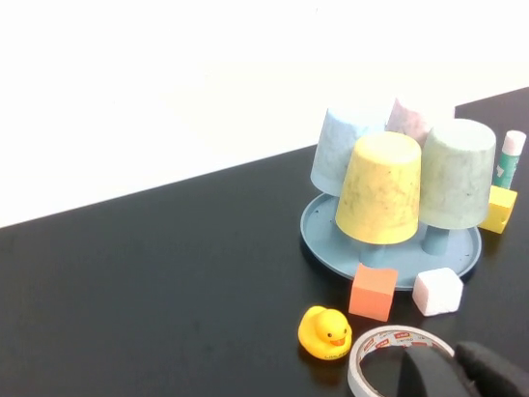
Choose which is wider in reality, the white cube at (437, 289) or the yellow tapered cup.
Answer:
the yellow tapered cup
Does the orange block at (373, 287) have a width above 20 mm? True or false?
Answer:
true
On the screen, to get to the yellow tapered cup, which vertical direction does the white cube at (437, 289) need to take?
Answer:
up
